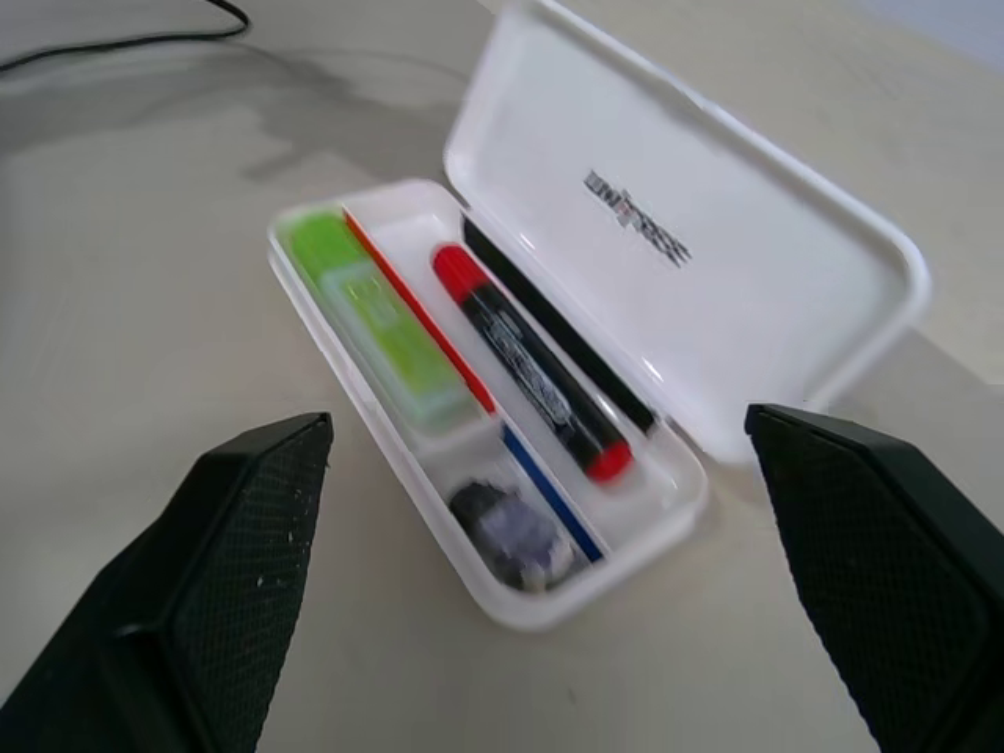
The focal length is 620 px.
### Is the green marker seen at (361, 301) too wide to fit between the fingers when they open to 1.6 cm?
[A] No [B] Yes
B

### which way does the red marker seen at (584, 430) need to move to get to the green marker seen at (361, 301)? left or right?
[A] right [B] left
B

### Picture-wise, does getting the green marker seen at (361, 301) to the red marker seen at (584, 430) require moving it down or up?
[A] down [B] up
A

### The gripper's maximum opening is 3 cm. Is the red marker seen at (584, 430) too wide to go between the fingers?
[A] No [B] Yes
A

